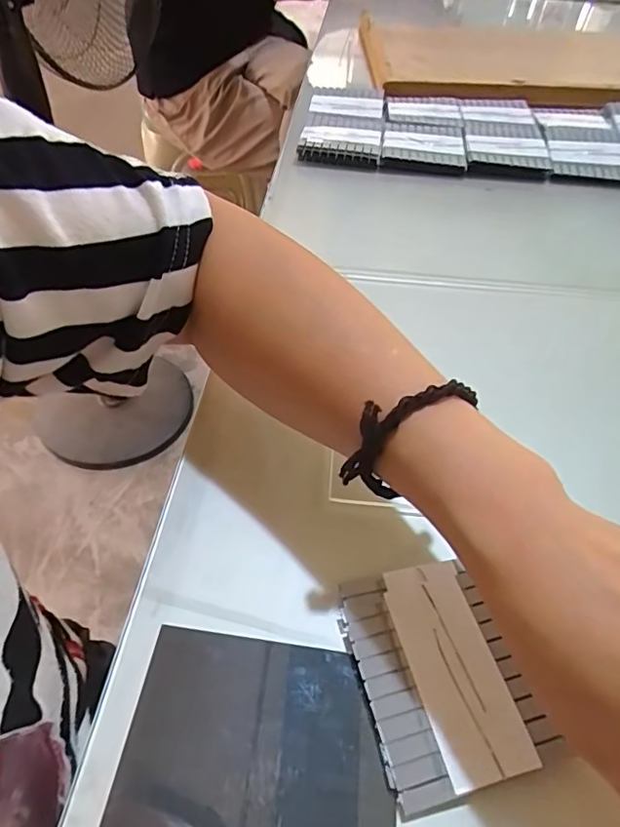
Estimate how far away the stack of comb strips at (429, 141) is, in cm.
58.1
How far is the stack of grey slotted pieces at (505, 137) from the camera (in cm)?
59.2
